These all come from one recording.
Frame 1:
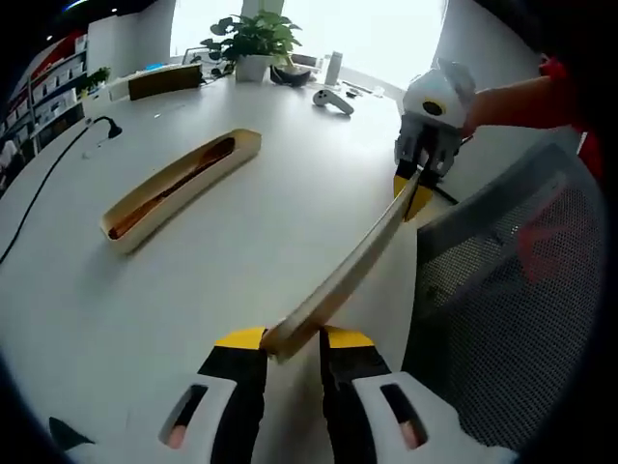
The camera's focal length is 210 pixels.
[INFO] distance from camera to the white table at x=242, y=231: 18.7 centimetres.
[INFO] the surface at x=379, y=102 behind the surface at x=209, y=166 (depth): 71.8 centimetres.
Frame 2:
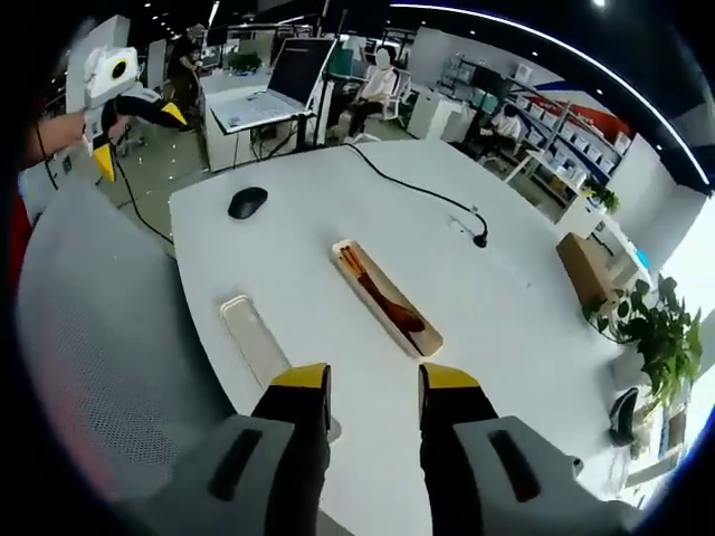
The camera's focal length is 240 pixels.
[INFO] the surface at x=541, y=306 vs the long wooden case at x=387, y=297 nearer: The long wooden case at x=387, y=297.
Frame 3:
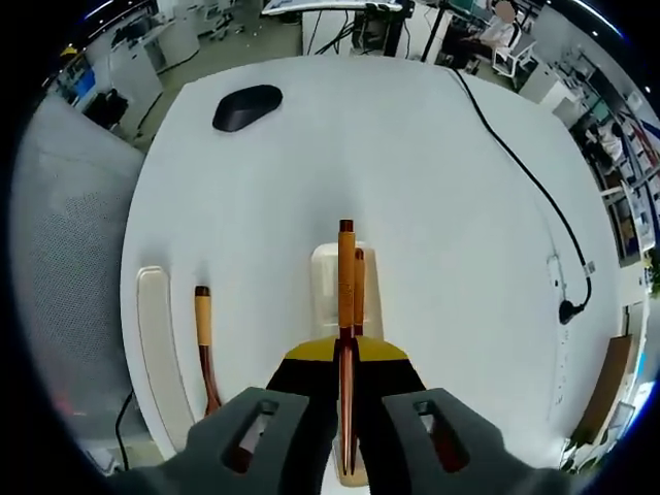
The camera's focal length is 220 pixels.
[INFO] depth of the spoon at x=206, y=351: 15.5 centimetres.
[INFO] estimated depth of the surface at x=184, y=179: 21.2 centimetres.
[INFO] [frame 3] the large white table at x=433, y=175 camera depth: 23.0 centimetres.
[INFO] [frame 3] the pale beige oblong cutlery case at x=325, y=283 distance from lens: 18.3 centimetres.
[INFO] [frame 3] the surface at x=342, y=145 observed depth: 23.5 centimetres.
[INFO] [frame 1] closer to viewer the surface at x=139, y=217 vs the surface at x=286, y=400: The surface at x=286, y=400.
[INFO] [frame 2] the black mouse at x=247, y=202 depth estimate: 42.3 centimetres.
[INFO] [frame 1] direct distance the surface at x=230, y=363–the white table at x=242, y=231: 13.4 centimetres.
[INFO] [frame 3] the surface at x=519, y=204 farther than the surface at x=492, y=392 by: 7.5 centimetres.
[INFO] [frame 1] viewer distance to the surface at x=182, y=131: 29.6 centimetres.
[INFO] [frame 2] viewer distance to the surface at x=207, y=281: 32.5 centimetres.
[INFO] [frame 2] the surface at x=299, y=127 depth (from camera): 78.0 centimetres.
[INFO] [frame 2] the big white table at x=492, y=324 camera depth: 39.8 centimetres.
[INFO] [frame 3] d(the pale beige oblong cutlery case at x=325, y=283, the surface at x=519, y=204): 28.8 centimetres.
